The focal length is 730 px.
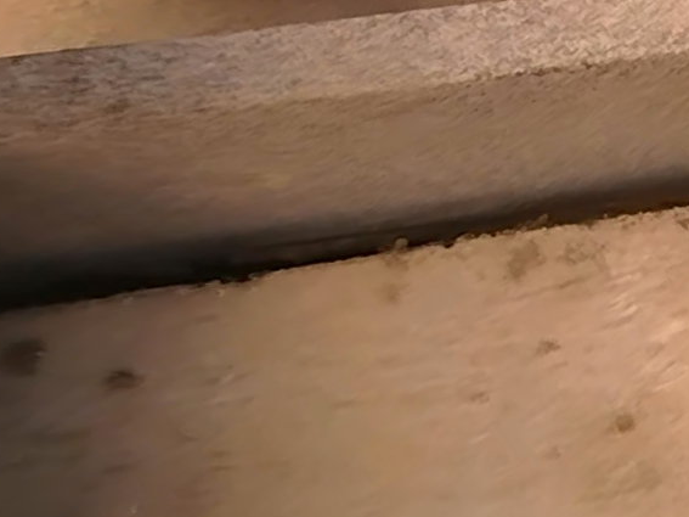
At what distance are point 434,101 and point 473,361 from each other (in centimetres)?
8.6

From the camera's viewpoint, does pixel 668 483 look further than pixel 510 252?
No

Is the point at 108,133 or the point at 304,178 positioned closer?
the point at 108,133

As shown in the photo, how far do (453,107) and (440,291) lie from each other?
72 mm

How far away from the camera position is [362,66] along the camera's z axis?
153mm

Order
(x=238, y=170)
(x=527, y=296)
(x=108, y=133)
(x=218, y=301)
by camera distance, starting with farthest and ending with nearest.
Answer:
(x=218, y=301), (x=527, y=296), (x=238, y=170), (x=108, y=133)

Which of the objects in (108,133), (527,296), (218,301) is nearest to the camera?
(108,133)

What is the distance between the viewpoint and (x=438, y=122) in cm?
17.0

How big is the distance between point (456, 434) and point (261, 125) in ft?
0.334

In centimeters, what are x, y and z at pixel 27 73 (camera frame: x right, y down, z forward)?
(-6.1, -3.8, 16.7)

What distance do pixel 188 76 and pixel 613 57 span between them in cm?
8.8

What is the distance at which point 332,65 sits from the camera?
0.155 meters

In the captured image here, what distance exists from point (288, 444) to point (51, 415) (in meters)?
0.066

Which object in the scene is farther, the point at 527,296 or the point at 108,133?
the point at 527,296

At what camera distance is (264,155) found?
0.597 feet

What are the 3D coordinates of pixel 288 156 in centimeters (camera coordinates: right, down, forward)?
(-1.2, -2.5, 18.3)

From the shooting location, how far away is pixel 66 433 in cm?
23.6

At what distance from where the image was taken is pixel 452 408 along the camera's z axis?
0.211 meters

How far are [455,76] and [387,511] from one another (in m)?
0.123

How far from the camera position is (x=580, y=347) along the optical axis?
0.206 metres

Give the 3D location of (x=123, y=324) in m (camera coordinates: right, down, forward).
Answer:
(-0.060, 0.018, 0.238)

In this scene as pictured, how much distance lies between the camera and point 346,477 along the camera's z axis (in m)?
0.215

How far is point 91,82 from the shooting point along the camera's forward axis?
0.164 metres
